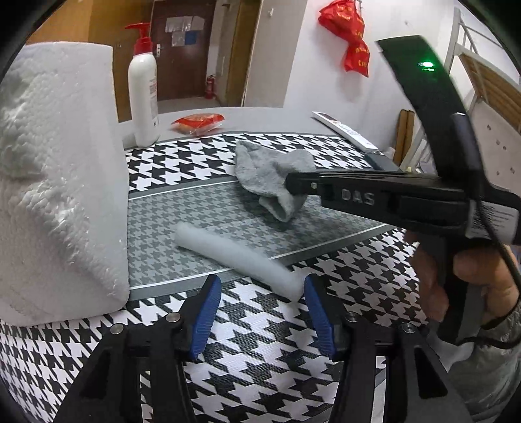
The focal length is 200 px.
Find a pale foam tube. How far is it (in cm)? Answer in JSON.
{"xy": [219, 249], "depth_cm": 14.7}
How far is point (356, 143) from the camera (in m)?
0.348
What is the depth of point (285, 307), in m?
0.137
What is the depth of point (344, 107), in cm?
126.7
